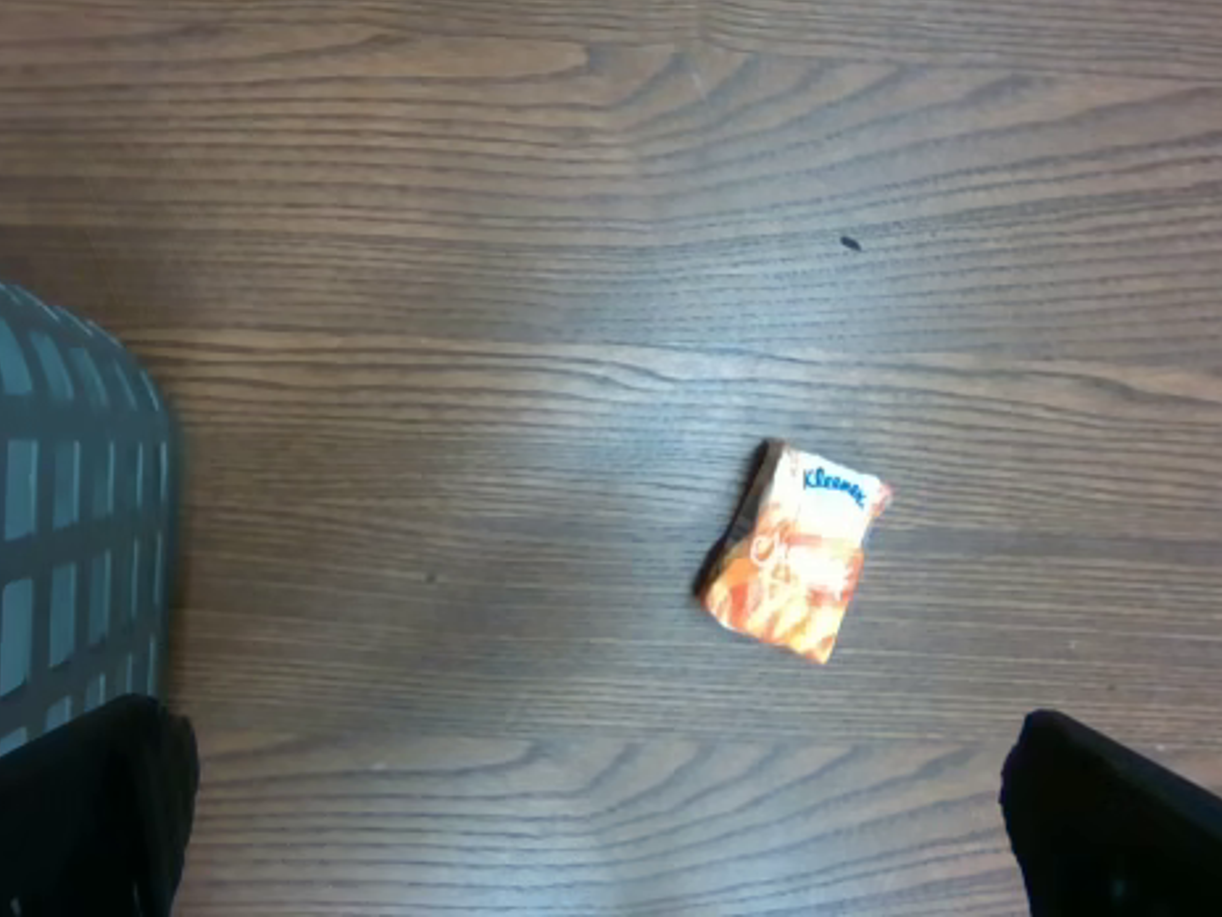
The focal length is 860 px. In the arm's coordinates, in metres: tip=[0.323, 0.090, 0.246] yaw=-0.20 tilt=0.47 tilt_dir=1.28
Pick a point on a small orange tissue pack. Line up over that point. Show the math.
Small orange tissue pack: pixel (786, 570)
Spot straight below the gripper: (559, 533)
Gap right in the picture ≈ 0.085 m
Gap up in the picture ≈ -0.010 m
Picture right, in the arm's axes = (cos(yaw), sin(yaw)) = (cos(-0.20), sin(-0.20)) = (0.980, -0.199)
Picture up, in the arm's axes = (-sin(yaw), cos(yaw)) = (0.199, 0.980)
Move = gap right × picture right + gap up × picture up = 0.085 × (0.980, -0.199) + (-0.010) × (0.199, 0.980) = (0.081, -0.027) m
Goal = tip + move = (0.323, 0.090) + (0.081, -0.027) = (0.404, 0.063) m
Distance to move = √(0.081² + (-0.027)²) = 0.085 m
Lined up before moving (within 0.02 m)? 0.085 ≥ 0.02, so no
